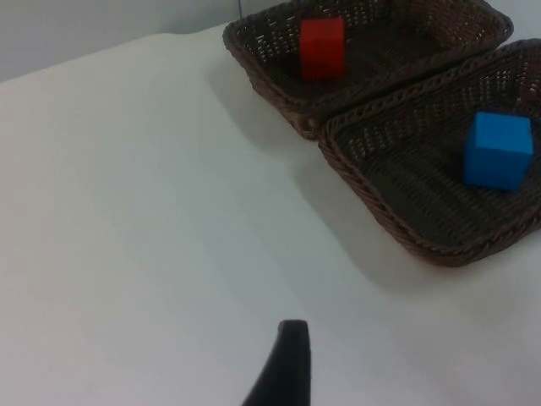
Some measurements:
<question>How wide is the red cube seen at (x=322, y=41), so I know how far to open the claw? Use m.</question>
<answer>0.049</answer>
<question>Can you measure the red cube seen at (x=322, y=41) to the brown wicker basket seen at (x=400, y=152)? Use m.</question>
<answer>0.152</answer>
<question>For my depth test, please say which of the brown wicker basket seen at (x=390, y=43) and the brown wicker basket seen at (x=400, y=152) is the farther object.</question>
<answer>brown wicker basket seen at (x=390, y=43)</answer>
